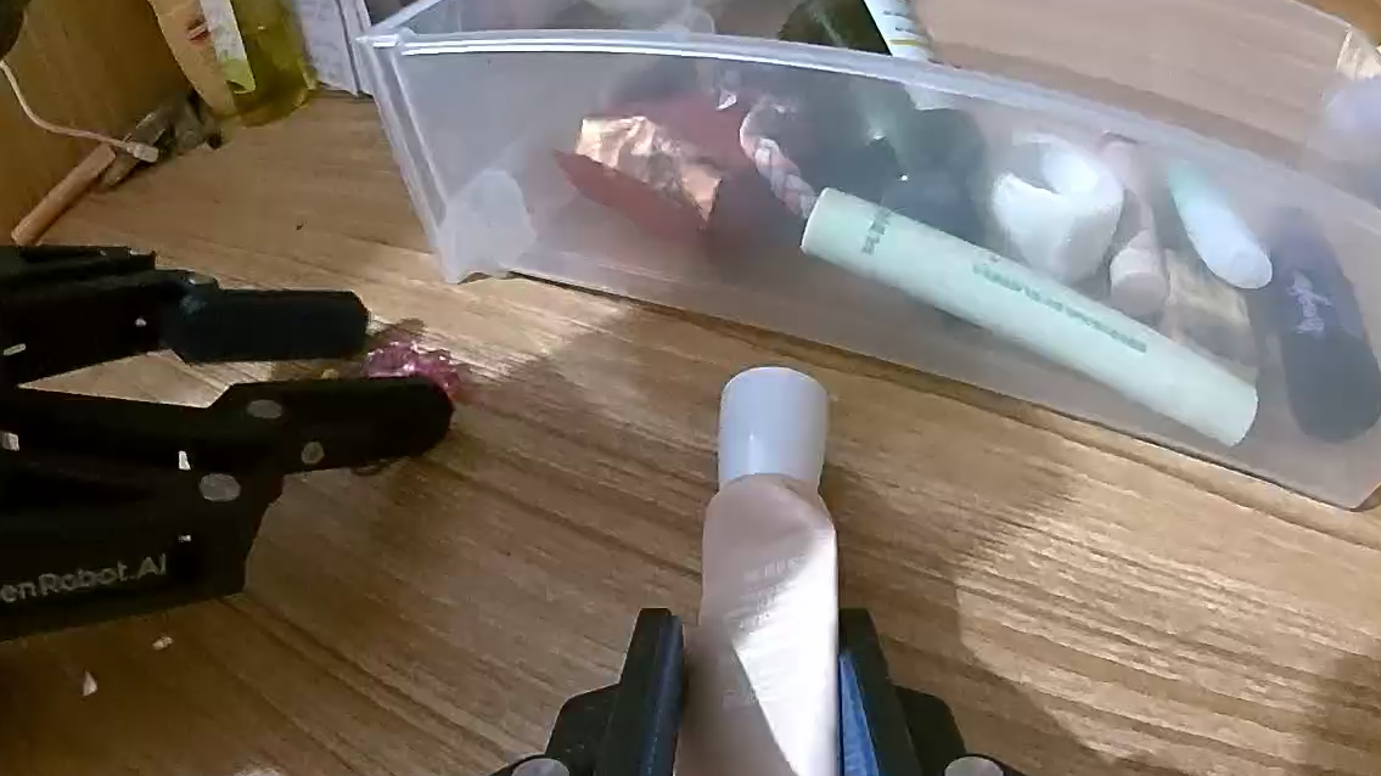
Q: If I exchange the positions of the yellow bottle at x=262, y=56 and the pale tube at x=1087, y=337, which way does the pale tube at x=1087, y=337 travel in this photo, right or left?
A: Left
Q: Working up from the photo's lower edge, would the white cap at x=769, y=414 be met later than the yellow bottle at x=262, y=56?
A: No
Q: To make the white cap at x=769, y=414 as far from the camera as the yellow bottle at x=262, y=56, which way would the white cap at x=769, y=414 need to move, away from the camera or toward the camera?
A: Away from the camera
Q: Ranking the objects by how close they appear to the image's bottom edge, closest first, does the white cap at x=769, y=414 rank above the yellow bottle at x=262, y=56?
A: Yes
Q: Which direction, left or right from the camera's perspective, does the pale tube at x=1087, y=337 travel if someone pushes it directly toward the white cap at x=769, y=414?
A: Left
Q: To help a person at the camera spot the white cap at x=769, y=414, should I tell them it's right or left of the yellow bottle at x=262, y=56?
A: Right
